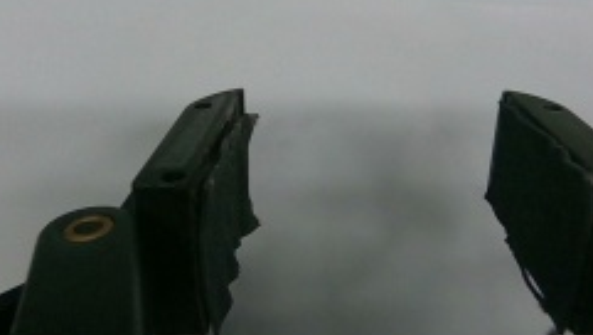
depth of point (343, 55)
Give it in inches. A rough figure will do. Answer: approximately 6 inches
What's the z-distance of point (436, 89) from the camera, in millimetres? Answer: approximately 144 millimetres
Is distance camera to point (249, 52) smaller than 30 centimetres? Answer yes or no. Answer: yes
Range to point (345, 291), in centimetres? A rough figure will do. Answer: approximately 12 centimetres
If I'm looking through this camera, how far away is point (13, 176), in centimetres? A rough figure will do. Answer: approximately 13 centimetres
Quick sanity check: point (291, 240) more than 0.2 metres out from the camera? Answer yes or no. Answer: no
